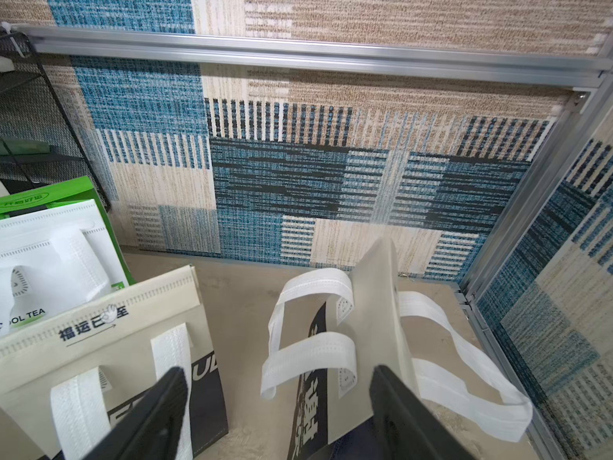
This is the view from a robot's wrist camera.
[INFO] Wrist-cam up/down from the gripper's centerline toward the white strip at pixel column 504, row 421: down
[INFO] the white strip at pixel column 504, row 421 left or right of hand: right
[INFO] the white handle at pixel column 326, row 350 left-right relation to gripper: right
[INFO] end effector advance needed to reach the white handle at pixel column 326, row 350 (inches): 3
[INFO] the bag at pixel column 68, row 371 horizontal side vs hand: left
